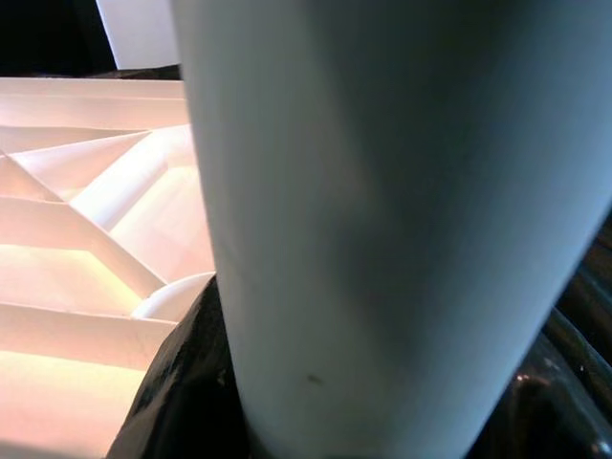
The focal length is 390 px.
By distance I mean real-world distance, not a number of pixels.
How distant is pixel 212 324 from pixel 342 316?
2.4 centimetres

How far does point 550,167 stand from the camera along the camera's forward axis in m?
0.047

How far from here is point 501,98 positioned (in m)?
0.042

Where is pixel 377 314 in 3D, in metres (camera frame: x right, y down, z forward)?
(0.010, 0.013, 0.055)

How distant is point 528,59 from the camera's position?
41 millimetres

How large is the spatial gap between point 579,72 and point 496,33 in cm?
1.1

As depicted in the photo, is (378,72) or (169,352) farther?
(169,352)

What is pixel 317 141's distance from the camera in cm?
4.6

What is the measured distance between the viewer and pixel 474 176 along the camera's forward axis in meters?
0.046

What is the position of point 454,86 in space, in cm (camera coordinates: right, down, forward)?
(1.6, -1.5, 4.1)

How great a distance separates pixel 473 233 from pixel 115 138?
0.832ft

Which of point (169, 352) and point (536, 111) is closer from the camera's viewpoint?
point (536, 111)

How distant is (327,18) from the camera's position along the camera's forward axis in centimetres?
4.0

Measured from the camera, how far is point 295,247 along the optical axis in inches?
2.07

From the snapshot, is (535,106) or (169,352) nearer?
(535,106)

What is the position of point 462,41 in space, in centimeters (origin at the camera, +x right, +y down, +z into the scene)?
(1.6, -1.9, 4.0)

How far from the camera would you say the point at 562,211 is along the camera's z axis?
5.2 centimetres

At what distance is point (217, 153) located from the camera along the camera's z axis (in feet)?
0.169

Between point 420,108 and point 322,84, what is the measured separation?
0.44 inches
